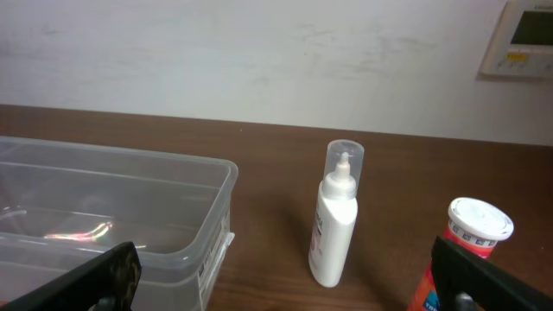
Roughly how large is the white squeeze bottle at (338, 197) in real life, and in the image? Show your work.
Physical span ~ 14.5 cm
Edge pixels: (324, 286), (347, 140)
Apparent span = sqrt((347 - 324)**2 + (286 - 140)**2) = 148 px
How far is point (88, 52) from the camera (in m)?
0.598
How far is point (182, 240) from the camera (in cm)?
32.0
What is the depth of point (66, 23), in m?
0.573
